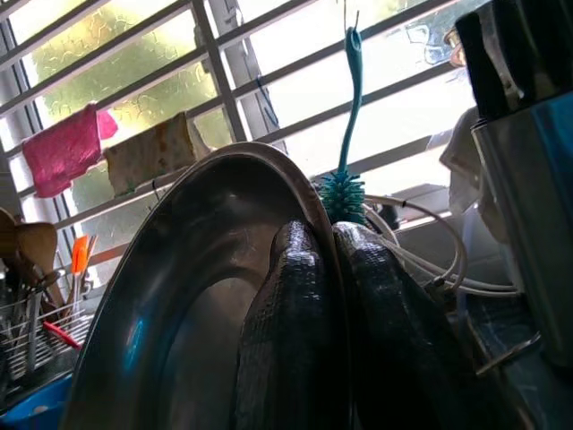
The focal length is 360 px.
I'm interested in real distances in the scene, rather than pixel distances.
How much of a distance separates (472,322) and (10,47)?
50.26 inches

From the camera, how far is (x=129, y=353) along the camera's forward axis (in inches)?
8.24

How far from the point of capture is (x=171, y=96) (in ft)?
2.64

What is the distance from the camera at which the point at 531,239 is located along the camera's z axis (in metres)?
0.31

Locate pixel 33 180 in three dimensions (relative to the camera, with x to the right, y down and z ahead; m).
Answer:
(-0.626, -0.082, 0.875)

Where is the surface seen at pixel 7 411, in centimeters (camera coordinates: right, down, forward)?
(-44.8, 31.6, 57.4)

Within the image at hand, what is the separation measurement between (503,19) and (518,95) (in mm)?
70

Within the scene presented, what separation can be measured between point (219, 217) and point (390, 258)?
13.0 cm

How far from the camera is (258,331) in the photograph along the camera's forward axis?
0.206ft

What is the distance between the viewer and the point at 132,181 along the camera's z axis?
0.77m

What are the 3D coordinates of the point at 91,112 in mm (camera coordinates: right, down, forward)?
(-442, -229, 803)

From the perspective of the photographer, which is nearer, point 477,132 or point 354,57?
point 477,132

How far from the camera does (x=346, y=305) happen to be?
7.2 cm

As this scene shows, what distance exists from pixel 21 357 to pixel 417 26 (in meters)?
0.92

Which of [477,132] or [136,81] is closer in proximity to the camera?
[477,132]

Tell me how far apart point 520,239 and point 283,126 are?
479mm

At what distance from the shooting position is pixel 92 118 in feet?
2.63

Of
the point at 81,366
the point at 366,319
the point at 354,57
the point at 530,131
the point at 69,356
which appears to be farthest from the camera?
the point at 69,356

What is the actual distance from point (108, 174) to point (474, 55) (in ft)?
2.45

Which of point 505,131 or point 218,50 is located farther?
point 218,50

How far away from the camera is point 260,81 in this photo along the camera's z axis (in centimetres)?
71.2

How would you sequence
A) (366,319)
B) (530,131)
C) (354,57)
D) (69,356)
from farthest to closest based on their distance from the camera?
(69,356), (354,57), (530,131), (366,319)

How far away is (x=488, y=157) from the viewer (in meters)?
0.33
